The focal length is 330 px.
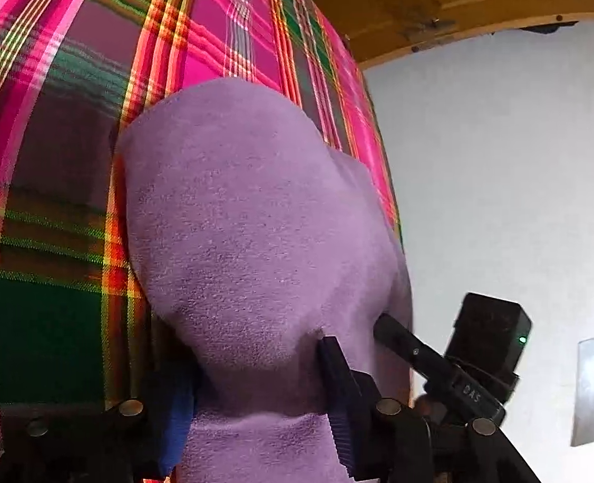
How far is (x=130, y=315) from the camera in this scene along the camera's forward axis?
11.1 centimetres

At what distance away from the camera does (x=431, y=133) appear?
1.067 m

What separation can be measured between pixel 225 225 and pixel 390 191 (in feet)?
1.548

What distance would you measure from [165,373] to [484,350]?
269mm

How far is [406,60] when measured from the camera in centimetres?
113.5

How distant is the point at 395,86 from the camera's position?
1155mm

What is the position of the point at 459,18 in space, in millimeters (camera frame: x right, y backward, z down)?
(547, -773, -726)

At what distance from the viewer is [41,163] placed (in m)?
0.088

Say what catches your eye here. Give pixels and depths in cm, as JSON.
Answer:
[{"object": "purple fleece garment", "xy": [260, 241], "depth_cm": 11.8}, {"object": "white wall", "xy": [530, 189], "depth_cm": 87.3}]

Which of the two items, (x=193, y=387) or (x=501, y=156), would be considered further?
(x=501, y=156)

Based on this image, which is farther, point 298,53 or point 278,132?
point 298,53

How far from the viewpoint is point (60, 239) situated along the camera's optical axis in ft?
0.300

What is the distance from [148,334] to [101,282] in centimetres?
2.9

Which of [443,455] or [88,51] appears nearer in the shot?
[443,455]

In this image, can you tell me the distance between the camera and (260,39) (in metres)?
0.250

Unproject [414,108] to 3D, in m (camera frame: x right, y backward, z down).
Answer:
(0.451, -1.109, -0.505)

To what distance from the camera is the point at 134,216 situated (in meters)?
0.109

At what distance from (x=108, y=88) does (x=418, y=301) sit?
1074mm
